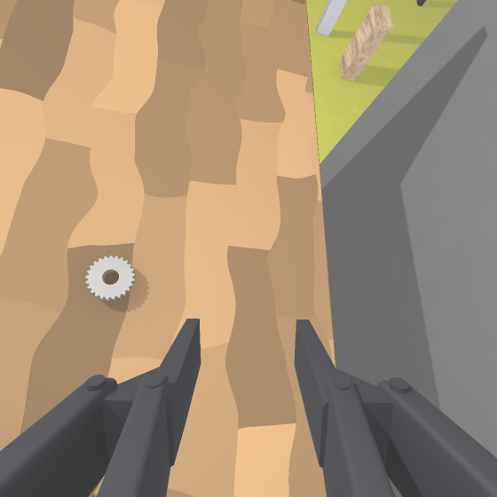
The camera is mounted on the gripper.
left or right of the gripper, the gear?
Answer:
left
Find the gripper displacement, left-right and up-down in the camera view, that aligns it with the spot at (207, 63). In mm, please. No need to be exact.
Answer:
left: 47, then up: 188
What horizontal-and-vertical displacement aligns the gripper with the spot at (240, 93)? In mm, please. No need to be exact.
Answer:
left: 10, then up: 155
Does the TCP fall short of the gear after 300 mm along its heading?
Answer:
nope
